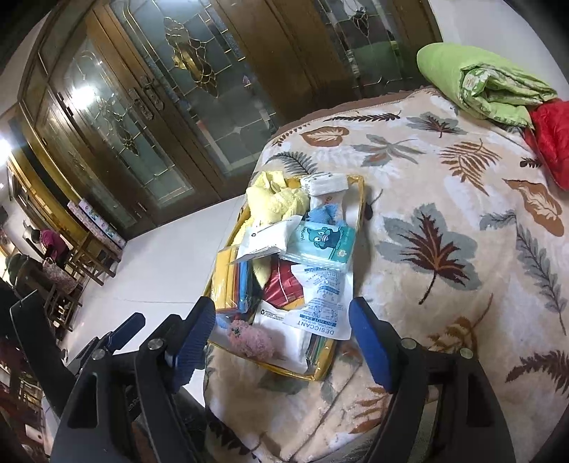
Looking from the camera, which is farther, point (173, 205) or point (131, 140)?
point (173, 205)

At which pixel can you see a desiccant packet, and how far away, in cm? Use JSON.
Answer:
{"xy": [320, 306], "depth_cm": 19.4}

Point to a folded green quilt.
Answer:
[487,82]

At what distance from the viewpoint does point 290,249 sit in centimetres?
22.6

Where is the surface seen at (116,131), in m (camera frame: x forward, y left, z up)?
(1.093, 1.188, 0.783)

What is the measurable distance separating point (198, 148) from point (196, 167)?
147 mm

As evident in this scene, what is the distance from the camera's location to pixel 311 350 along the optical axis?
20.2 cm

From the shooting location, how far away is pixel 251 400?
0.208m

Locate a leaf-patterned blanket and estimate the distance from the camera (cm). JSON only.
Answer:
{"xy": [445, 221], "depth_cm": 24.2}

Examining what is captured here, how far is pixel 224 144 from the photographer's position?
46.81 inches

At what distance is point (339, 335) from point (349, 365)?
0.037 metres

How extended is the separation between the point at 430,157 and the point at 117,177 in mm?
2047

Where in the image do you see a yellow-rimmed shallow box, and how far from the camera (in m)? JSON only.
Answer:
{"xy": [362, 199], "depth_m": 0.282}

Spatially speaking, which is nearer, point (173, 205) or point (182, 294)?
point (182, 294)

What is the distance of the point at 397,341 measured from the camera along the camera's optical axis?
7.8 centimetres

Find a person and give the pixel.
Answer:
(50, 242)

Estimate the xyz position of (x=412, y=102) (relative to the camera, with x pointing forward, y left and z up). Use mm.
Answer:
(472, -393, 415)

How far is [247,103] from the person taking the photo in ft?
3.219

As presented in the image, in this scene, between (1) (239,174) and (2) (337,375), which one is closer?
(2) (337,375)

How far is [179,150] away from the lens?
1232 millimetres

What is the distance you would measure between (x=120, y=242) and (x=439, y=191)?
267.3cm

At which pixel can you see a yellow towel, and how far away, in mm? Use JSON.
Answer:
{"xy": [274, 203], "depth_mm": 286}

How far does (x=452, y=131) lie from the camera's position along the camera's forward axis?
0.339 metres
